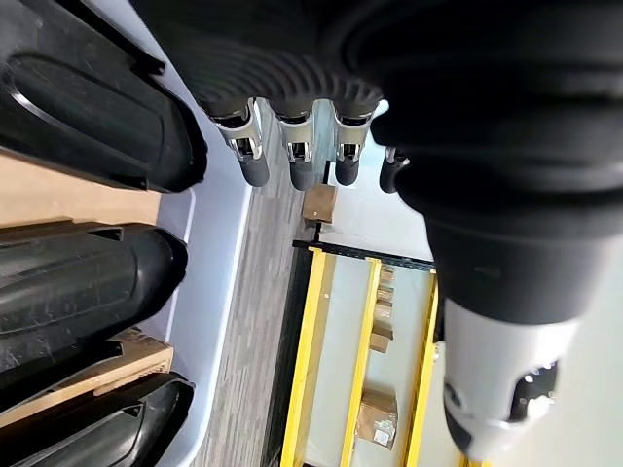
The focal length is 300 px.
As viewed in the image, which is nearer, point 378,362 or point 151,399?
point 151,399

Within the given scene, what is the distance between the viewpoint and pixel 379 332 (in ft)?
5.049

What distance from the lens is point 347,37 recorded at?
0.184ft

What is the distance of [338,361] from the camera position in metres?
1.548

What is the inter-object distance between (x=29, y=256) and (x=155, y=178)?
14.0 cm

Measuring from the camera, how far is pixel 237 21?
62 millimetres

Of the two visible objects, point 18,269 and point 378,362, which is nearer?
point 18,269

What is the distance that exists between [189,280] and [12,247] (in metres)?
0.213

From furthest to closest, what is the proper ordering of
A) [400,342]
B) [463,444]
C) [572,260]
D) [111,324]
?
[400,342] > [111,324] > [463,444] > [572,260]

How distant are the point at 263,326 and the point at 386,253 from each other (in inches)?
27.63

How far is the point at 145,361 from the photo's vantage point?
349mm

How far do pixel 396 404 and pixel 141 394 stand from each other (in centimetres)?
144.9

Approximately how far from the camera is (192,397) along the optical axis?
1.380 feet

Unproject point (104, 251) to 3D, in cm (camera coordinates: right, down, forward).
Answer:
(-21.7, 0.1, 31.1)

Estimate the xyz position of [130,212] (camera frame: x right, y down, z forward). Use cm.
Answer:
(-21.0, -4.3, 34.3)

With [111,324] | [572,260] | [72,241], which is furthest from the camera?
[111,324]

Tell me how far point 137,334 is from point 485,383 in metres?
0.419

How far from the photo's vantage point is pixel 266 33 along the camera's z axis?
0.208 ft

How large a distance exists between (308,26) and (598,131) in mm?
51

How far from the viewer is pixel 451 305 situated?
0.212ft

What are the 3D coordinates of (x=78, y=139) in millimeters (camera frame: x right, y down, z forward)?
(-207, -96, 263)

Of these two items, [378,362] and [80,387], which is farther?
[378,362]

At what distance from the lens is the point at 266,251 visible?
129.1 centimetres
